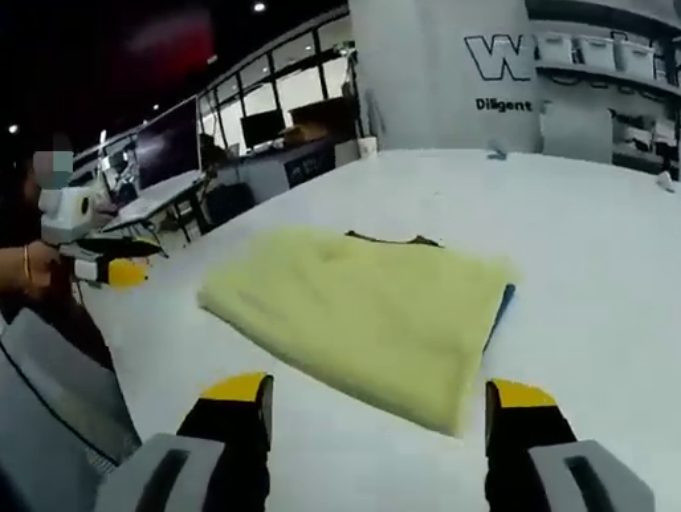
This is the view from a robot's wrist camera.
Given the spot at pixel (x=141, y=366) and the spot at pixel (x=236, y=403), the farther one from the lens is the spot at pixel (x=141, y=366).
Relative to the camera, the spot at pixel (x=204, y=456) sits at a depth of 5.1 centimetres.
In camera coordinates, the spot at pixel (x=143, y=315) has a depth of 34.4 centimetres.
